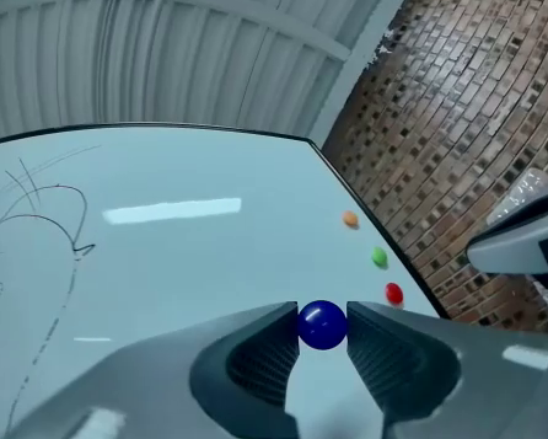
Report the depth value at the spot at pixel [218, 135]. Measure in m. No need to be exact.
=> roughly 0.35 m
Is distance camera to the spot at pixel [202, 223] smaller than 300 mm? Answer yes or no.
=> yes
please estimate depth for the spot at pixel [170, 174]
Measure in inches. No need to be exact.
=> roughly 10 in
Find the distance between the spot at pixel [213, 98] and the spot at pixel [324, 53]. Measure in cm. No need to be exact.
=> roughly 95 cm
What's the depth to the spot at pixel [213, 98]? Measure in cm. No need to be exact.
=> roughly 128 cm
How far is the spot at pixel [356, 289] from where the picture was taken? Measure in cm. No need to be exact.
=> roughly 19 cm
